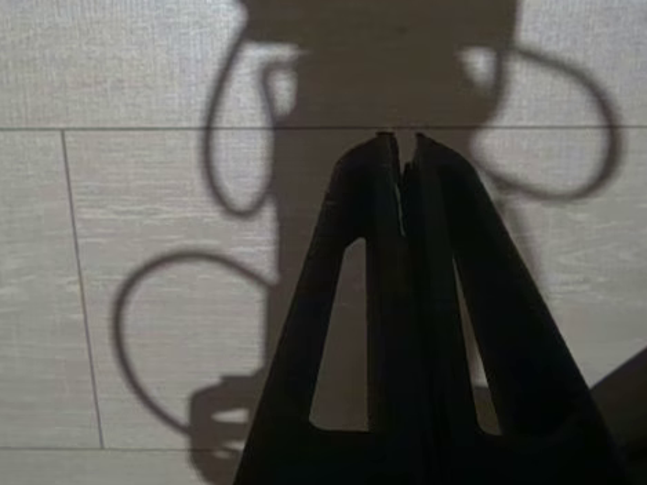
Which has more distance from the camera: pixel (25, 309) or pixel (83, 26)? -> pixel (25, 309)
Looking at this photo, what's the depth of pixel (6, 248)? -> ~47cm
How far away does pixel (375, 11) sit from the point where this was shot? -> ~42cm
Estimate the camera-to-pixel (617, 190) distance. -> ~46cm
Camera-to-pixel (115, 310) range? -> ~49cm
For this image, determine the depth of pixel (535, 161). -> ~45cm
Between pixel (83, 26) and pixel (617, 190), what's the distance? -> ~28cm
